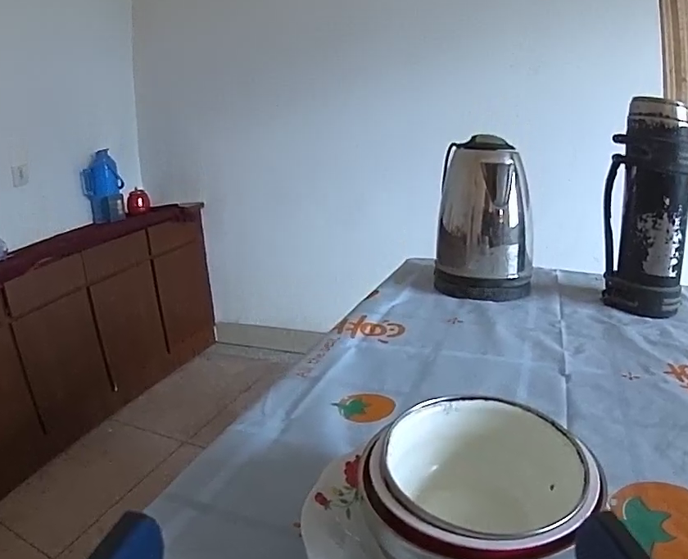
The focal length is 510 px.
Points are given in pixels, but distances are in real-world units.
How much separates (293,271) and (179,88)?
1.175 metres

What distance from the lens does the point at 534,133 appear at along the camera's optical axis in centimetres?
185.2

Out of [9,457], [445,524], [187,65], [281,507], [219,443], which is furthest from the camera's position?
[187,65]

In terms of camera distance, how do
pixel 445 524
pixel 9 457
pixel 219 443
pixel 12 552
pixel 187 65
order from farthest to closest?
pixel 187 65 > pixel 9 457 > pixel 12 552 > pixel 219 443 > pixel 445 524

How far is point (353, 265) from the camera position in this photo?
232.9 cm

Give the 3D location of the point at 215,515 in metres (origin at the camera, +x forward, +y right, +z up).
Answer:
(0.316, -0.093, -0.163)

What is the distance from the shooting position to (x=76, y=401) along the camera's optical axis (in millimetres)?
1837

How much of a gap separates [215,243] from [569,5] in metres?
2.045

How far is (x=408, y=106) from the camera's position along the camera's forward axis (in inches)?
79.84

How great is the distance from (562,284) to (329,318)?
1718 millimetres

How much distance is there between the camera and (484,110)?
1907mm

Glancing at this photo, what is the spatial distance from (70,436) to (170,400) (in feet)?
1.668

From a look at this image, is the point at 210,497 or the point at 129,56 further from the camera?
the point at 129,56

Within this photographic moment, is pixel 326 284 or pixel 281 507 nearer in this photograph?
pixel 281 507

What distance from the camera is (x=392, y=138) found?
209.2 cm

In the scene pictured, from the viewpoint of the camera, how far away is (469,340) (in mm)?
594

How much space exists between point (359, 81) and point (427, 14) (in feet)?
1.391

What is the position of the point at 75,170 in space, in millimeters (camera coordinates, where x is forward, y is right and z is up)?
(2275, -1360, 613)

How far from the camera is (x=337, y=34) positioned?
205.4 cm

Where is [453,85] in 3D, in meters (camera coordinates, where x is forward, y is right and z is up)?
(1.929, 0.433, 0.813)

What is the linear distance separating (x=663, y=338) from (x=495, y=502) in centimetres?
47.5

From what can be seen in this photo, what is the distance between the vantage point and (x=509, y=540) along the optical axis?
178 millimetres

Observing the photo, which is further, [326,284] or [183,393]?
[326,284]
